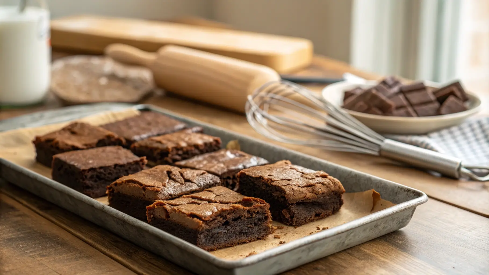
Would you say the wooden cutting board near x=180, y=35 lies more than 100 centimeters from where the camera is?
yes
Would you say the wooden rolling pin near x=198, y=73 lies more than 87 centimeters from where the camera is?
yes
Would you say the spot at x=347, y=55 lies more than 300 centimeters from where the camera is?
no
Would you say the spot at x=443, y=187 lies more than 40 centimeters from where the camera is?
yes
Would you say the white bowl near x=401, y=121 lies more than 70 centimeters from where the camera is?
yes
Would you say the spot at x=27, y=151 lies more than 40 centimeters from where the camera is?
yes
